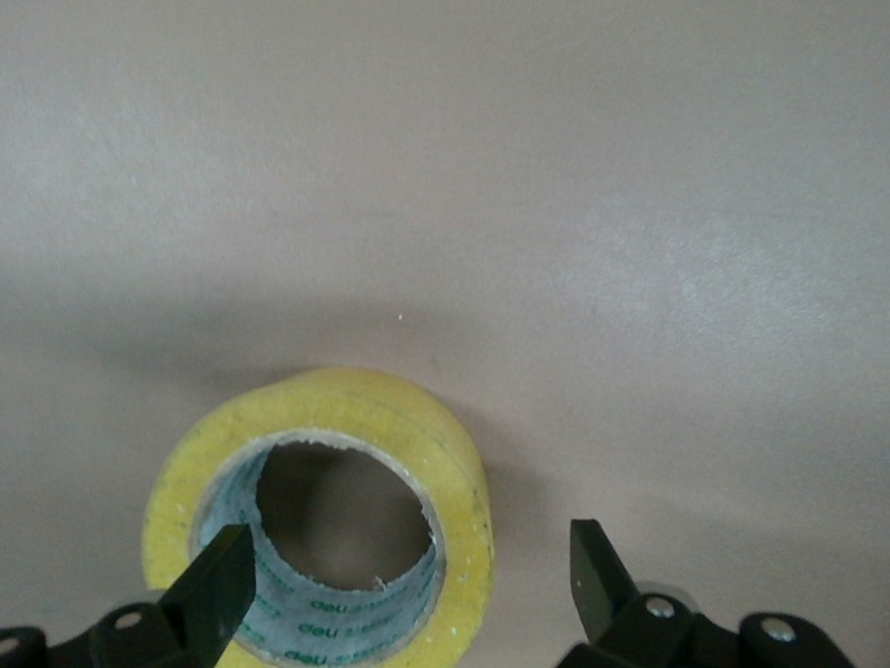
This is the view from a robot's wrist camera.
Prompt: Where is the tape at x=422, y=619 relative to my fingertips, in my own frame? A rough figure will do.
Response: Right 0.00 m; down 0.03 m; forward 0.00 m

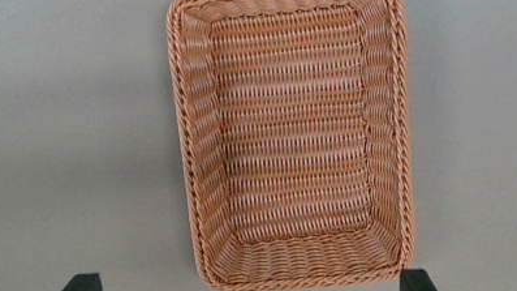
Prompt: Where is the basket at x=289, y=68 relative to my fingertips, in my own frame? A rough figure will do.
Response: Right 0.02 m; up 0.04 m; forward 0.43 m

